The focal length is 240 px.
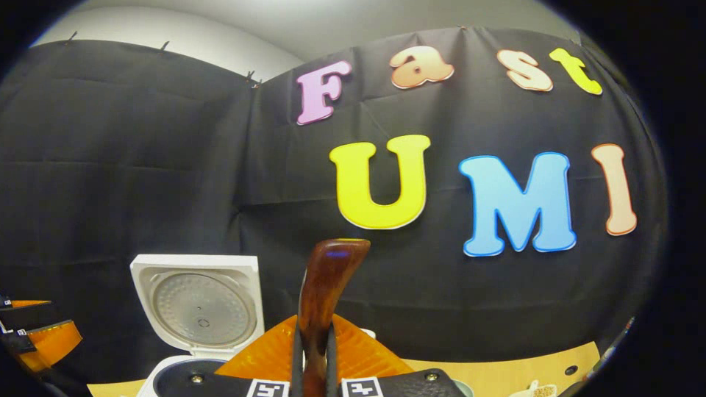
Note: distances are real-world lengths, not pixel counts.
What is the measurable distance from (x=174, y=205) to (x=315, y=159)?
0.624m

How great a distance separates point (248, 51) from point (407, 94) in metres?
1.732

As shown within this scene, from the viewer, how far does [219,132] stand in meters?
0.973

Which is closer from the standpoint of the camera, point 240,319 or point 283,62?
point 240,319

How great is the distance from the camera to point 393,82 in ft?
2.444

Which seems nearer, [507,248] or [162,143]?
[507,248]

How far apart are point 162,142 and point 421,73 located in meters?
1.064

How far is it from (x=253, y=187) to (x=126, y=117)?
0.700 m

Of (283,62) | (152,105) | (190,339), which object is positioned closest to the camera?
(190,339)

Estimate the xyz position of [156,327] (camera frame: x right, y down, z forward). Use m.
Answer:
(-0.349, 0.268, 0.251)

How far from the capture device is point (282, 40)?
1.832m

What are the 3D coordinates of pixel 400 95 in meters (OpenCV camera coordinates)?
(0.176, -0.399, 0.725)

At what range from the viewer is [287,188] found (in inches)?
34.15

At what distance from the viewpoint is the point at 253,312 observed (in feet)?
1.080

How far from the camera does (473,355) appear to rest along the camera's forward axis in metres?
0.466

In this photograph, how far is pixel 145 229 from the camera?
63.8 cm

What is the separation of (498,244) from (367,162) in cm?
48.2

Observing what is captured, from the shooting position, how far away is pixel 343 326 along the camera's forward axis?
4.32 inches

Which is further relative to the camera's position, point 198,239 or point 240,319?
point 198,239

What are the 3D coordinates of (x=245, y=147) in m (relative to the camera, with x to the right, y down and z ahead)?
(-0.508, -0.293, 1.035)

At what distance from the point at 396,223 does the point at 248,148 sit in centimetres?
79.5

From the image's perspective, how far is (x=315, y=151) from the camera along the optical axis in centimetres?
84.2

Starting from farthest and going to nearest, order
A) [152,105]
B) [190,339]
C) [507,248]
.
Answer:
[152,105] > [507,248] > [190,339]
